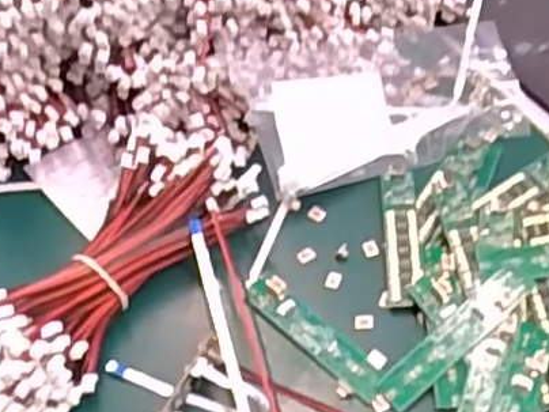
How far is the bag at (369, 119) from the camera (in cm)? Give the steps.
Opposite edges: (261, 150), (510, 68)
Actual size ≈ 15.0 cm
Size in pixels = √((510 − 261)² + (150 − 68)²) = 262 px
Focal length ≈ 820 px
Depth = focal length × actual size / size in pixels = 820 × 15.0 / 262 = 46.9 cm
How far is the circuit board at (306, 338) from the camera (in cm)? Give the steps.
Opposite edges: (255, 282), (376, 391)
Actual size ≈ 7.6 cm
Size in pixels = √((376 − 255)² + (391 − 282)²) = 163 px
Depth = focal length × actual size / size in pixels = 820 × 7.6 / 163 = 38.2 cm
